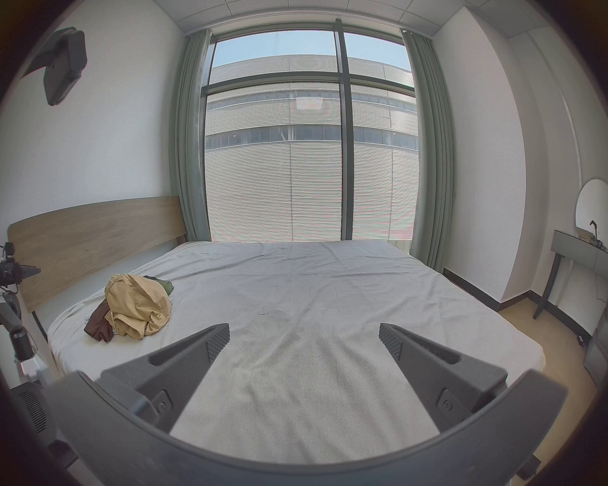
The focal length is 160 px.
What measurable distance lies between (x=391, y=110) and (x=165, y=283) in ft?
7.216

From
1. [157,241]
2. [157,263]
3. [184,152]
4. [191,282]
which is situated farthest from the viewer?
[184,152]

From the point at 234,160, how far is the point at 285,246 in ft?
3.247

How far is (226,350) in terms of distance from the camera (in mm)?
377

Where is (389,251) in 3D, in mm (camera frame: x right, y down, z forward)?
(636, 63, 1126)

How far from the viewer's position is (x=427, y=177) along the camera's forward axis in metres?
1.225

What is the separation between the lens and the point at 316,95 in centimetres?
128.0

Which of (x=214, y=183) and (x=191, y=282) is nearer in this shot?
(x=191, y=282)

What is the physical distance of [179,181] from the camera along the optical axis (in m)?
1.291

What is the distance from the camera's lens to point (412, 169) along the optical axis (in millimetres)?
1326

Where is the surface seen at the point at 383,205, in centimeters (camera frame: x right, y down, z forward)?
(75.8, -35.4, 143.6)

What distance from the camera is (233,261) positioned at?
39.61 inches

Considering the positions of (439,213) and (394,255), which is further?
(439,213)

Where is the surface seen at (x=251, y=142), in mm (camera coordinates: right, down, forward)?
(-506, -966, 1394)

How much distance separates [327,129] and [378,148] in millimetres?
511

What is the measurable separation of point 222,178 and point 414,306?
5.835 ft

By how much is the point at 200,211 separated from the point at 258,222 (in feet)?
1.918

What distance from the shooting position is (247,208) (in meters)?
1.535

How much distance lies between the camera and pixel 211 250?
1249mm

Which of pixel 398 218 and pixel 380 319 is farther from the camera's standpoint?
pixel 398 218

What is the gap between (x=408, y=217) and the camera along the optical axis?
1.443 metres

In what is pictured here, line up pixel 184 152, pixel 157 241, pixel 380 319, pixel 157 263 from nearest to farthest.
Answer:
pixel 380 319, pixel 157 263, pixel 157 241, pixel 184 152

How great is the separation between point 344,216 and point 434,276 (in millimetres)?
931
